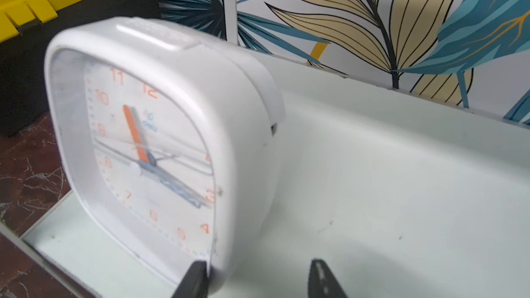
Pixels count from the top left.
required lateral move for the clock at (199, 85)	left
